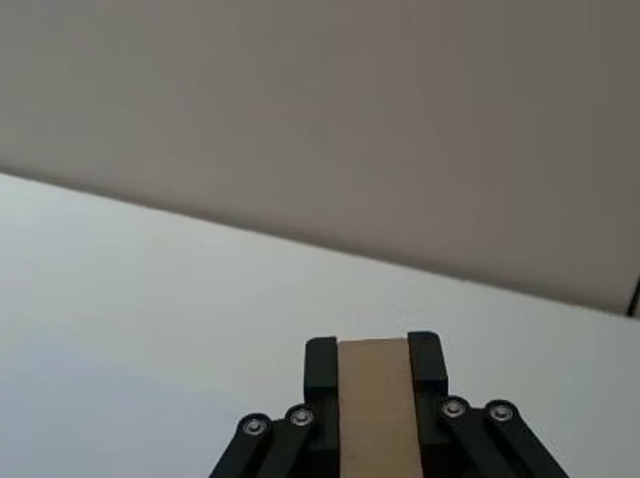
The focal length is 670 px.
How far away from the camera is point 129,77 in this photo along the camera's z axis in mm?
429

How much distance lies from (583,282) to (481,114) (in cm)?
12.8

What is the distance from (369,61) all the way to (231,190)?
0.137 meters

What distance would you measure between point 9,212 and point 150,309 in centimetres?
13.8

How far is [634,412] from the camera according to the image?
338 millimetres

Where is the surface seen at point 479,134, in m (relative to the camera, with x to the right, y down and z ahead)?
(0.092, -0.060, 0.378)

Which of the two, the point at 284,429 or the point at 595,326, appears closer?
the point at 284,429

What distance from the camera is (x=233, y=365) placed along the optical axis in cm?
35.5

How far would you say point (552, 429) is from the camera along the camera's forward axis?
0.330 metres

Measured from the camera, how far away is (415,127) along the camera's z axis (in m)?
0.388

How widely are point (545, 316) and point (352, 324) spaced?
0.115m

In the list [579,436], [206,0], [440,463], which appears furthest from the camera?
[206,0]

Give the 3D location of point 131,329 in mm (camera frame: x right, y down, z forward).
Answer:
(-101, 49, 372)

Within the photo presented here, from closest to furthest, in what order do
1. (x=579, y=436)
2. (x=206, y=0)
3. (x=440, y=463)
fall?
(x=440, y=463) → (x=579, y=436) → (x=206, y=0)

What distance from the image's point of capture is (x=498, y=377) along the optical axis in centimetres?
35.4

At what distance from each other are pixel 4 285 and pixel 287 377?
0.573ft

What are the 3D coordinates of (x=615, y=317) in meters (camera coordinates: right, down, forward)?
(0.175, 0.047, 0.392)

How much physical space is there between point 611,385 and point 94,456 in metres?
0.258

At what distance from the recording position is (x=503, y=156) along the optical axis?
1.250ft

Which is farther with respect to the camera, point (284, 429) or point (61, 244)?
point (61, 244)

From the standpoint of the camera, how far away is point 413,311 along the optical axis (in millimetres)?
391

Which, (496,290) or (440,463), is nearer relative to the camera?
(440,463)

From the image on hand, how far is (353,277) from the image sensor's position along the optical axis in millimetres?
412
